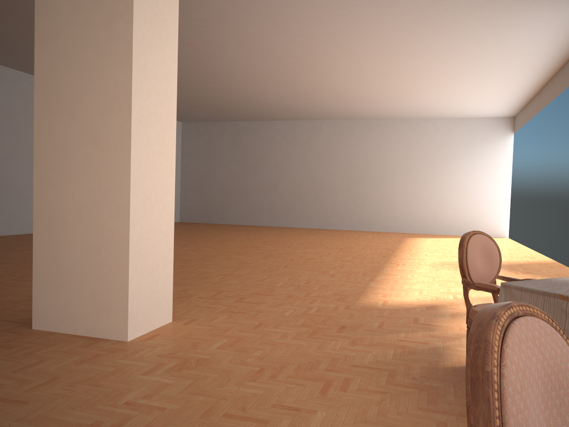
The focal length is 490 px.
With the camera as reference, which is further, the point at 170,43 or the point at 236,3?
the point at 236,3

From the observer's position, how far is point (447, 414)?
2.61 m

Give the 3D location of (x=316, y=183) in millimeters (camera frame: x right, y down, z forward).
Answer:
(1182, -1322, 18226)

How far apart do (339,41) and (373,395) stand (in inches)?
297

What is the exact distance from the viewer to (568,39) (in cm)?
853

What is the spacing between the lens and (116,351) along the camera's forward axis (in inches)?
137

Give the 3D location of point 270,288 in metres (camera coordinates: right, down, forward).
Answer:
(-0.17, 0.85, 6.03)

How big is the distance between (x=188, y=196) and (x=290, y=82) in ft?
29.0

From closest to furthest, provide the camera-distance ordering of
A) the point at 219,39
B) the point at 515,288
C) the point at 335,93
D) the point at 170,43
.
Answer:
1. the point at 515,288
2. the point at 170,43
3. the point at 219,39
4. the point at 335,93

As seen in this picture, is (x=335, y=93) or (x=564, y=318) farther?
(x=335, y=93)

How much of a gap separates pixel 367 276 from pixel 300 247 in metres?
4.12

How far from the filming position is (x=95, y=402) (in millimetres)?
2629

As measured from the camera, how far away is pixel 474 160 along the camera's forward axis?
54.5 feet

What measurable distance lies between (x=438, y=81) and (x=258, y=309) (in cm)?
895

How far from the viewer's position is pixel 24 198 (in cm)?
1236

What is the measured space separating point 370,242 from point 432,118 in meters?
6.35

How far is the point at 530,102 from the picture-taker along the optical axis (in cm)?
1358

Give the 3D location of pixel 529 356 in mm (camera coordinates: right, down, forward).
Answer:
(444, 248, 891)

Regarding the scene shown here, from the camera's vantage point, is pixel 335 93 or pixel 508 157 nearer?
pixel 335 93

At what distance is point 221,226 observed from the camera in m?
17.8

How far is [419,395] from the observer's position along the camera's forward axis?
2.86 meters

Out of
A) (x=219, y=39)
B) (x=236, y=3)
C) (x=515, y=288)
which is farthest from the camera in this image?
(x=219, y=39)

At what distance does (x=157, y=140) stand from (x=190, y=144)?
16.1 m
